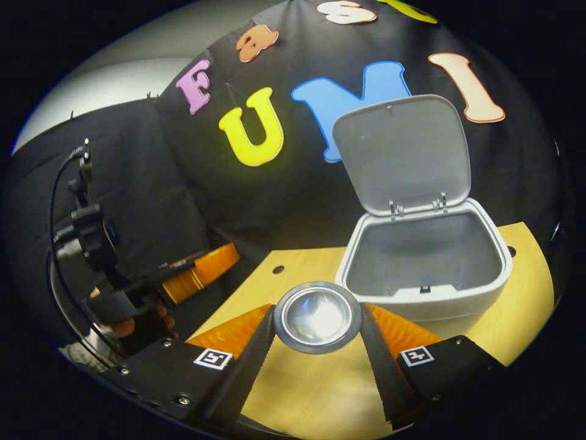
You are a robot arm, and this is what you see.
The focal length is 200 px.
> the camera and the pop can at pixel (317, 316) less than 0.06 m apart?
No.
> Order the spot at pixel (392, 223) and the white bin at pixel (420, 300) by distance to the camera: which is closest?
The white bin at pixel (420, 300).
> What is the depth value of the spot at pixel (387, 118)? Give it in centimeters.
20.4 cm.
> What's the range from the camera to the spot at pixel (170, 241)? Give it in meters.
0.967 m.
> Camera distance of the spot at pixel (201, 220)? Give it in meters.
0.898 m.
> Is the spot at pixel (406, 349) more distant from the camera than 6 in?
No.
